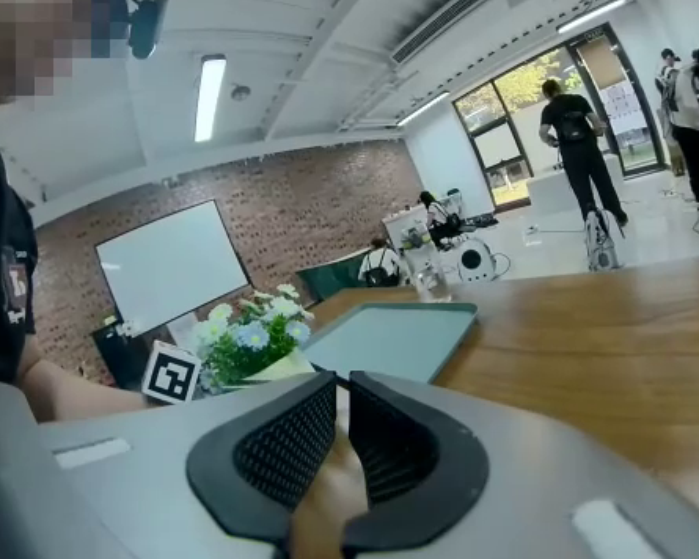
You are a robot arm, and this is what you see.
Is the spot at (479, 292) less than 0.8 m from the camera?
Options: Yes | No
Yes
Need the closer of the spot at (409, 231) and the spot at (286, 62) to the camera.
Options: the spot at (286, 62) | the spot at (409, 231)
the spot at (409, 231)
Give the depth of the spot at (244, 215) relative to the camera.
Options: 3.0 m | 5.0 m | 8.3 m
3.0 m
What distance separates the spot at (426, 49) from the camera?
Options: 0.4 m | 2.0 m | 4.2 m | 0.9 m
2.0 m
